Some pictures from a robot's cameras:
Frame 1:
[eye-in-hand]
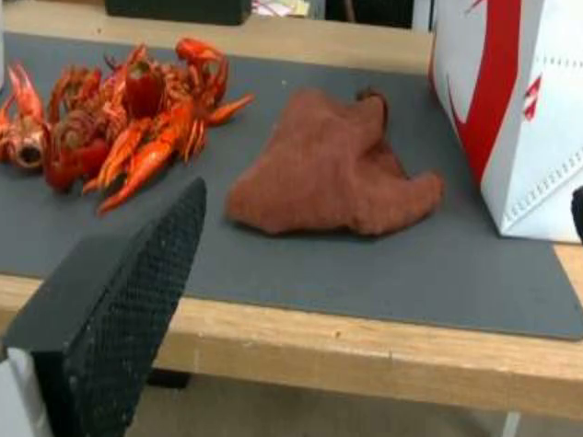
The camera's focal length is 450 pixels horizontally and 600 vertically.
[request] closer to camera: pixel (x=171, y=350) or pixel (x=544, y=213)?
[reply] pixel (x=171, y=350)
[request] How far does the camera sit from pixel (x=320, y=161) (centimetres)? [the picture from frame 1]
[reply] 31.7 cm
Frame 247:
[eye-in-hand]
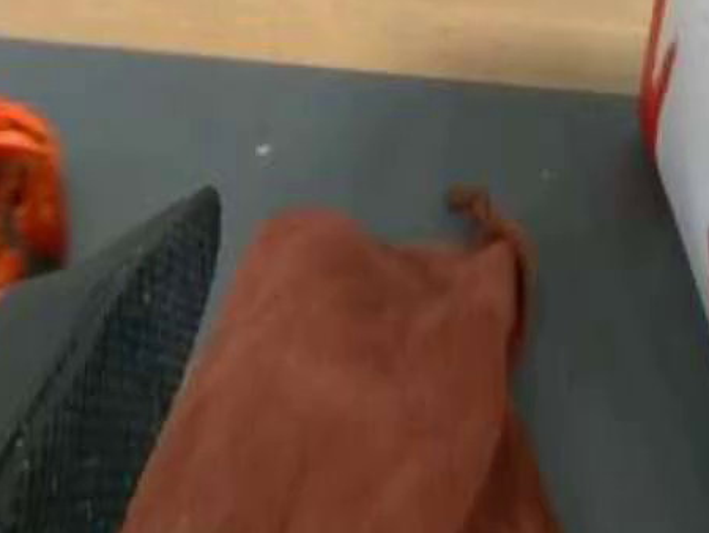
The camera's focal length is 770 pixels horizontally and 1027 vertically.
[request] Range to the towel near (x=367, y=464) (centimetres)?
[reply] 19.8 cm
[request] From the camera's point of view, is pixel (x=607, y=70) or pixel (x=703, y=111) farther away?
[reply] pixel (x=607, y=70)
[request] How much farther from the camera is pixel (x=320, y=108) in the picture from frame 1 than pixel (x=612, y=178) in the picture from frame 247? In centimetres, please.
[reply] 6.6 cm
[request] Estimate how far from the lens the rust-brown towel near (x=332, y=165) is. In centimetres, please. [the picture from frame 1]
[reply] 31.0 cm
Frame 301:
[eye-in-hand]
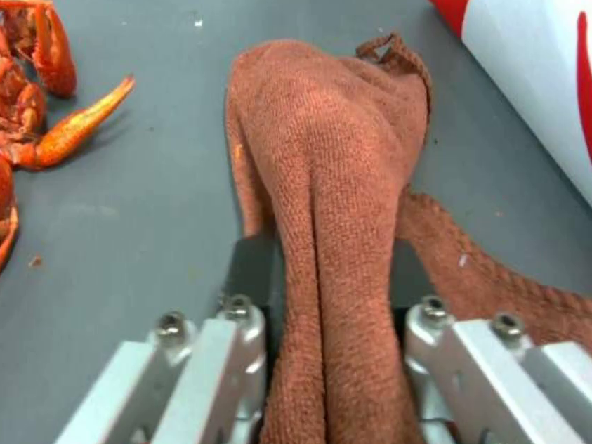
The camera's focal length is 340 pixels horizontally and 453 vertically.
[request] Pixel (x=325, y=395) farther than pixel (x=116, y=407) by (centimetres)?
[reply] 2.2 cm
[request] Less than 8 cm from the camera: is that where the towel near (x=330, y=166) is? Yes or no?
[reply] no
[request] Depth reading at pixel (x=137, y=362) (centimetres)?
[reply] 6.9 cm
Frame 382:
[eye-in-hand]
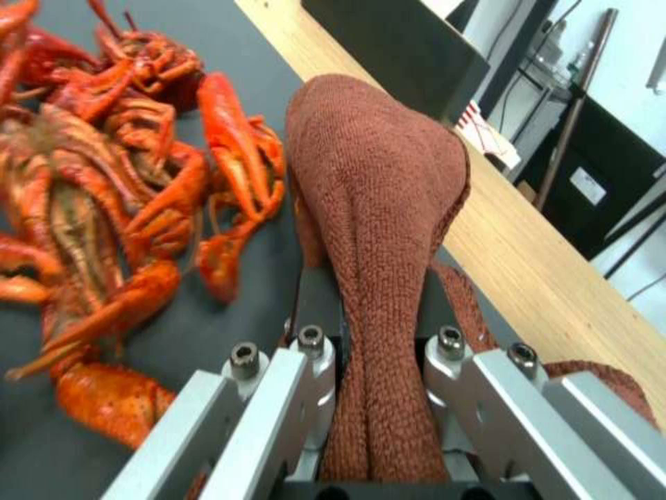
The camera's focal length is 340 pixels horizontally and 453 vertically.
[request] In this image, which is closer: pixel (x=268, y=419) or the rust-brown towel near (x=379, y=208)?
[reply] pixel (x=268, y=419)
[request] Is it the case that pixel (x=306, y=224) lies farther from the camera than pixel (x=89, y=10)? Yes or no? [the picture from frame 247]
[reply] no
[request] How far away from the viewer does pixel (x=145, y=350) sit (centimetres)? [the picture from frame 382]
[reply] 11.0 cm
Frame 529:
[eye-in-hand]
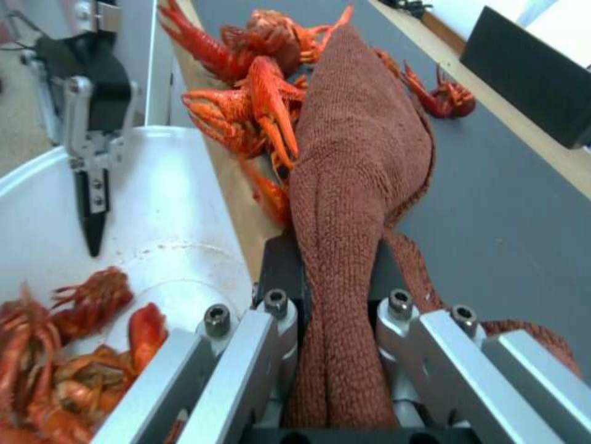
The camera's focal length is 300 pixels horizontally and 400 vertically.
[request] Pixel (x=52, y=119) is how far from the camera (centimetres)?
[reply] 21.9 cm
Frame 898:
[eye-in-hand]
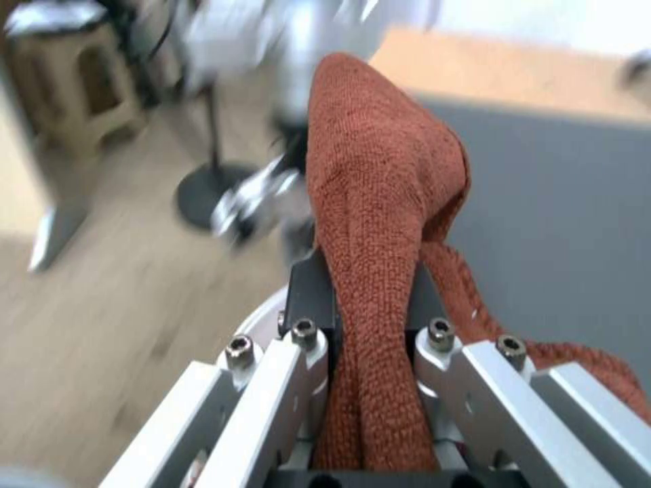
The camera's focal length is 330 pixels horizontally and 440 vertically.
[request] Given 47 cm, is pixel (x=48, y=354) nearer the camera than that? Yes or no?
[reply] no
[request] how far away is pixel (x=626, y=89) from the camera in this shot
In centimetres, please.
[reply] 47.4 cm
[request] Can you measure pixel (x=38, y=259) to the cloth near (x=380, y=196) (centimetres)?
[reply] 155.1 cm
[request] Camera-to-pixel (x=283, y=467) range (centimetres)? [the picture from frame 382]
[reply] 6.6 cm
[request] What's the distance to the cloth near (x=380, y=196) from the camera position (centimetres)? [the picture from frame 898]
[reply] 11.1 cm
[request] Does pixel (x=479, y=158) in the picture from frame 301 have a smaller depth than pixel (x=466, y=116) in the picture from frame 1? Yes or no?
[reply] yes
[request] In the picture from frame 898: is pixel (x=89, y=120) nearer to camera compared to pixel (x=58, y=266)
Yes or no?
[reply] no
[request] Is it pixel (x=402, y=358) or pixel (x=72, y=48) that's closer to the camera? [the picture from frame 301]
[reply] pixel (x=402, y=358)
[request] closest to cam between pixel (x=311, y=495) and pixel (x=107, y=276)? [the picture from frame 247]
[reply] pixel (x=107, y=276)
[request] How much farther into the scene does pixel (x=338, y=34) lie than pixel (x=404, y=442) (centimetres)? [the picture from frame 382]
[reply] 36.2 cm
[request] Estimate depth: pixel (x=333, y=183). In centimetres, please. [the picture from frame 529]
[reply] 11.1 cm
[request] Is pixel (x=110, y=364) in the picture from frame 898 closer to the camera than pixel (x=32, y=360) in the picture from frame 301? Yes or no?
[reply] no
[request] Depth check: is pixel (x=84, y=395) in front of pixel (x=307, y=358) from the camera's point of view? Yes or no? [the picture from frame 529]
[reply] no
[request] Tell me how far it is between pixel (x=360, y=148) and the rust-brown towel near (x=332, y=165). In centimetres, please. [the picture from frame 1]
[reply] 4.5 cm
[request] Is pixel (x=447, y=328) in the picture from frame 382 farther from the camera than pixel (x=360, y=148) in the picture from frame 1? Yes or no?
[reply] no
